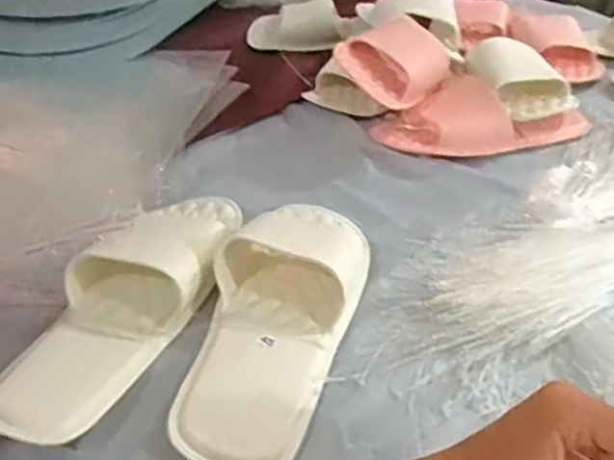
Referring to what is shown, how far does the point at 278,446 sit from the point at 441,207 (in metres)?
0.306

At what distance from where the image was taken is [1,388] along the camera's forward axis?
0.454 m

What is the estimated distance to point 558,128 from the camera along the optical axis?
721 millimetres

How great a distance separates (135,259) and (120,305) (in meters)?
0.040

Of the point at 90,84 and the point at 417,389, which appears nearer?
the point at 417,389

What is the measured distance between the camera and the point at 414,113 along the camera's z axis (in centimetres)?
71.1

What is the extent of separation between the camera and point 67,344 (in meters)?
0.475

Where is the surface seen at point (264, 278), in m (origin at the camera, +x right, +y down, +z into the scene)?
(-0.035, 0.040, 0.543)

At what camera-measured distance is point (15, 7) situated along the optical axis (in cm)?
78.5

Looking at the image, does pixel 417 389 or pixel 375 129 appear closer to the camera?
pixel 417 389

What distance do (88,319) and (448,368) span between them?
28.7 centimetres

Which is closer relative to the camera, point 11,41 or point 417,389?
point 417,389

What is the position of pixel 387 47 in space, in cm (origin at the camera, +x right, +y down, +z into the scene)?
(8.3, -19.0, 69.5)

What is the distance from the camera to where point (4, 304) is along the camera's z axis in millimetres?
539

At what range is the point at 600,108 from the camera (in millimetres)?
768

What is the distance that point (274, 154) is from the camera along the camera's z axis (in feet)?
2.339

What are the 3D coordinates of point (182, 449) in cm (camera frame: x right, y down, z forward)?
(-8.1, 14.3, 42.7)

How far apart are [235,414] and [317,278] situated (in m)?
0.131

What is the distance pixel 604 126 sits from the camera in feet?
2.407

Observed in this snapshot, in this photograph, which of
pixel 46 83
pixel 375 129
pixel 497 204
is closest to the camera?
pixel 497 204

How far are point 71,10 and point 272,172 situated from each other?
365mm

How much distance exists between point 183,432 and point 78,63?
0.574 meters

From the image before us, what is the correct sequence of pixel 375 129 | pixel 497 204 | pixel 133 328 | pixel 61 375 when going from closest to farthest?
pixel 61 375, pixel 133 328, pixel 497 204, pixel 375 129
